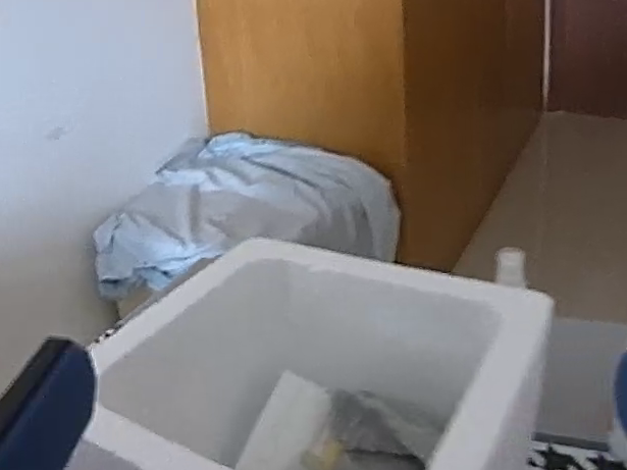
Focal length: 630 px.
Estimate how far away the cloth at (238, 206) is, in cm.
148.1
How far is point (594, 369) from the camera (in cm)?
46.3
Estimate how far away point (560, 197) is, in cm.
260.3
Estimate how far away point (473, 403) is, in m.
0.223
